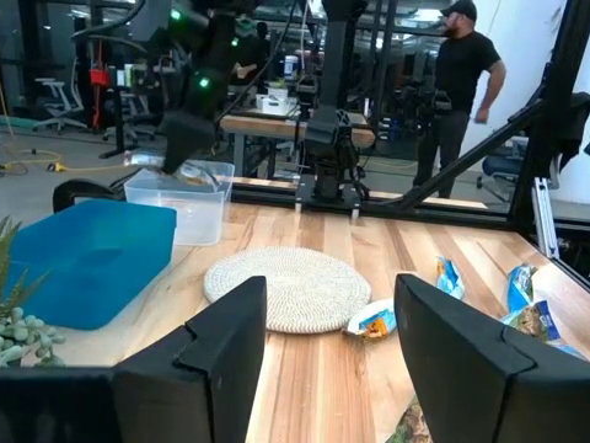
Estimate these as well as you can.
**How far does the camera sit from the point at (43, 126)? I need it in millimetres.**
Roughly 4334 millimetres from the viewpoint.

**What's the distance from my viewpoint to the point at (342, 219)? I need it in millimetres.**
I'd estimate 732 millimetres.

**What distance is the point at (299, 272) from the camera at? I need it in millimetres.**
It's 508 millimetres away.

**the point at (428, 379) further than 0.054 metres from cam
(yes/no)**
yes

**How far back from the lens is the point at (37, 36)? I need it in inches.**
The camera is 152.0 inches from the point at (37, 36).

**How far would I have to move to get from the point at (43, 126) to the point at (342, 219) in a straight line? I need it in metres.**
That's roughly 4.695 metres.

